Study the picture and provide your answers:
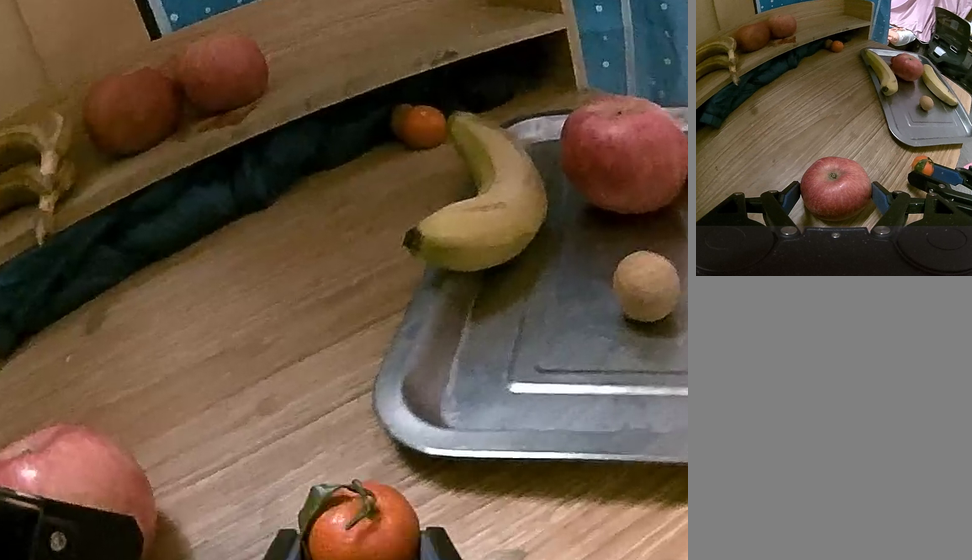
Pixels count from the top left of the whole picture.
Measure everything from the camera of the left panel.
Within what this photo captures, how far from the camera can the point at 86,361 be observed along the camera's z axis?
0.34 meters

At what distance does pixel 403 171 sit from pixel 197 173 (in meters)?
0.14

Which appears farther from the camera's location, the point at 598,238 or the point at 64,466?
the point at 598,238

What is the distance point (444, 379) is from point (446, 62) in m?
0.29

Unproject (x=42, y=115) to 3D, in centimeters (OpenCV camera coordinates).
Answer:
(-21.5, -12.7, 40.4)

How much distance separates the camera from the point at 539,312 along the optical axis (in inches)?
9.68

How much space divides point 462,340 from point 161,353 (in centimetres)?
15.7

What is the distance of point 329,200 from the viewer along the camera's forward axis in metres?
0.42

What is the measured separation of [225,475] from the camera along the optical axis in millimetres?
220

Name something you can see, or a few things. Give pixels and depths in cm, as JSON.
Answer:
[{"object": "small brown fruit", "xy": [646, 286], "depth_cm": 21.2}, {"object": "red apple", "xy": [626, 152], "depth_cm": 25.9}, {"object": "small orange tangerine", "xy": [365, 545], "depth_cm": 12.6}]

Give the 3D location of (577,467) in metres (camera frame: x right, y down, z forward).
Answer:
(0.072, 0.056, 0.176)

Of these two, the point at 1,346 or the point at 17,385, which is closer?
the point at 17,385

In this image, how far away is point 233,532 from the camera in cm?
19.5

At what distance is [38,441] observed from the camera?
0.601 ft

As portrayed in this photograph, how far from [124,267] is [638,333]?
0.33 m

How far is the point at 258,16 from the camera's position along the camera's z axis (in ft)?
1.56

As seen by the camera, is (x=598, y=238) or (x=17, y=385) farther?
(x=17, y=385)

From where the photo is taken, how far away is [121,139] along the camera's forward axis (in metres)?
0.41
